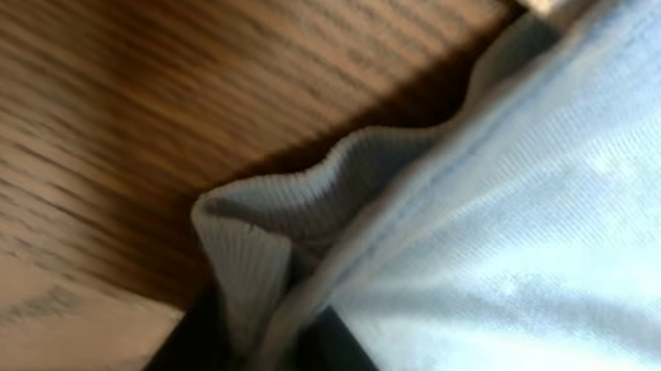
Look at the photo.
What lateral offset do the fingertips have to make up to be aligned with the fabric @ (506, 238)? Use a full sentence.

I need to move sideways to line up with the fabric @ (506, 238), and the move is 4.8 cm to the right.

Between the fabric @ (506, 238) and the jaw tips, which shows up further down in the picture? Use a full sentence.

The jaw tips are further down in the picture.

